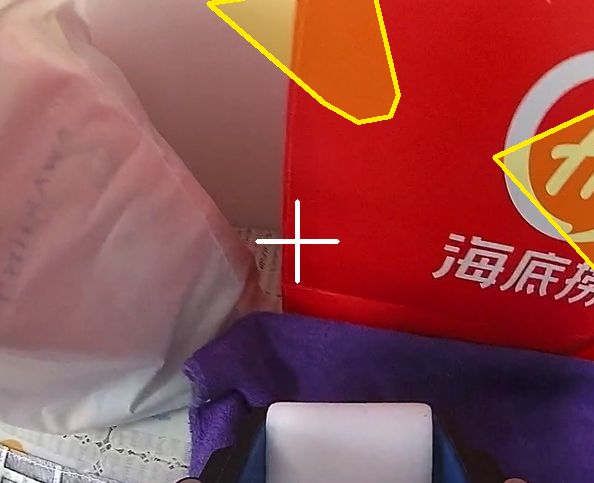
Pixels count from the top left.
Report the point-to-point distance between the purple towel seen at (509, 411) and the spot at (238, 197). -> about 218 millimeters
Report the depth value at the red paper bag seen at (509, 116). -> about 100 millimeters
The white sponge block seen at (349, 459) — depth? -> about 91 millimeters
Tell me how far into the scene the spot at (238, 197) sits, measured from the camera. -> about 249 millimeters
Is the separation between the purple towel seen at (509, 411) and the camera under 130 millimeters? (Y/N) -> N
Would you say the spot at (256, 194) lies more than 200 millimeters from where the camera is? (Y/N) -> Y
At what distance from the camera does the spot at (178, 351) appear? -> about 152 millimeters
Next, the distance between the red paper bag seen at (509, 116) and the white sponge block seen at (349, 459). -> about 117 millimeters
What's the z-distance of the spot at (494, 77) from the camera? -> about 93 millimeters
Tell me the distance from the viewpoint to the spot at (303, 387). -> about 173 millimeters
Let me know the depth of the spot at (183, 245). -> about 145 millimeters
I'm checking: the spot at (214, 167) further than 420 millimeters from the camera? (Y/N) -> N
